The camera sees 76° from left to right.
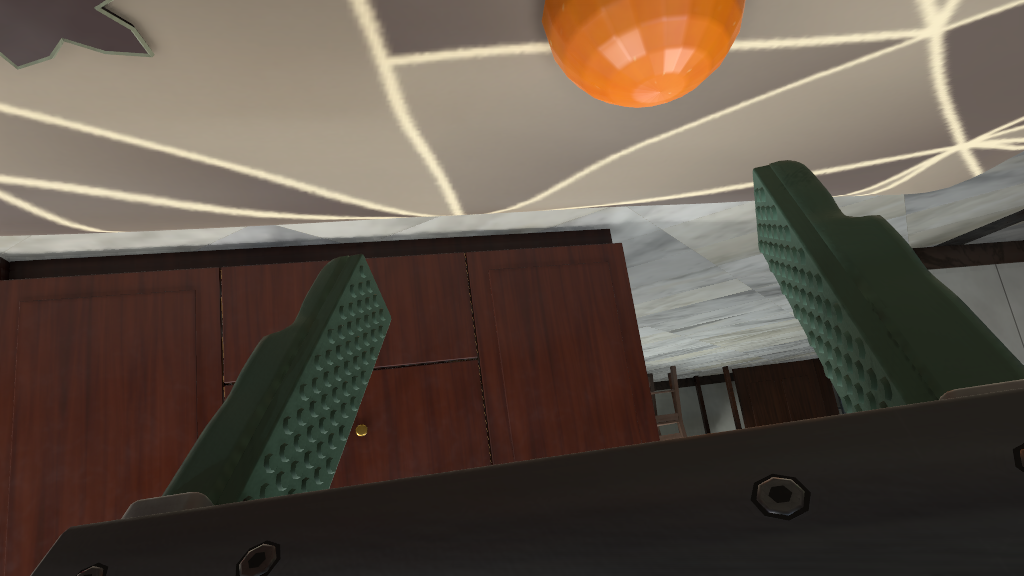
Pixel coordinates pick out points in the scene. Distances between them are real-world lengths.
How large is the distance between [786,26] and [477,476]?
0.240 m

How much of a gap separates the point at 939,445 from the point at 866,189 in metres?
0.415

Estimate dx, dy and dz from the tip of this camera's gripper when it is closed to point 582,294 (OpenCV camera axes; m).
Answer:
(0.167, 0.025, 1.487)

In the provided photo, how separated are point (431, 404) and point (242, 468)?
4.632 feet

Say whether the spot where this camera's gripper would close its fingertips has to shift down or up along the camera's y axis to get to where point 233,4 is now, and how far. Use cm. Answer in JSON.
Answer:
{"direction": "up", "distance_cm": 7.6}

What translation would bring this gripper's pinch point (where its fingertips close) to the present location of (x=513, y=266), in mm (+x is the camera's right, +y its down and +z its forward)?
(-7, -44, 1471)

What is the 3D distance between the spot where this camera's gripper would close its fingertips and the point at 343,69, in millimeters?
129

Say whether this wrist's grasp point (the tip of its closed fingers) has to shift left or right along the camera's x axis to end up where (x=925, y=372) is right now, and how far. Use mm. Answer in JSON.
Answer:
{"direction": "right", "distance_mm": 40}

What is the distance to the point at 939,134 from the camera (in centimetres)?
36.7

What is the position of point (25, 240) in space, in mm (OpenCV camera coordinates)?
(-998, -97, 1339)

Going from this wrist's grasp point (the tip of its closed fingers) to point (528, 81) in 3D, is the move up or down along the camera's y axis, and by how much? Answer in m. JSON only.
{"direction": "up", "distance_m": 0.073}

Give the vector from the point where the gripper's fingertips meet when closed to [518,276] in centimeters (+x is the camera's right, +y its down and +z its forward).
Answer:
(0.6, -1.9, 146.3)

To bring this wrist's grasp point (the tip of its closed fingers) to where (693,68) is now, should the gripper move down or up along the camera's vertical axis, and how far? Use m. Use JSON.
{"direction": "up", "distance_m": 0.061}

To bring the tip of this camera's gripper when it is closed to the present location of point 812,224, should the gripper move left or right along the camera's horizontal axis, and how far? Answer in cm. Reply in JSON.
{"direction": "right", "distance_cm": 4.2}

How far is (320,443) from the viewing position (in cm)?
11.9

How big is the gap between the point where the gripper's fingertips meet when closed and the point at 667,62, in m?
0.087

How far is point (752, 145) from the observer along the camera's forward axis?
0.345 meters

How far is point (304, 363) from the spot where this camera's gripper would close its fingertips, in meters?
0.062

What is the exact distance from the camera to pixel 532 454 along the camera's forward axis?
1.499 m

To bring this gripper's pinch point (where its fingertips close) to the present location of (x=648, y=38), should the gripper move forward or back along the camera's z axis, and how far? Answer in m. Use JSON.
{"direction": "forward", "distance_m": 0.044}
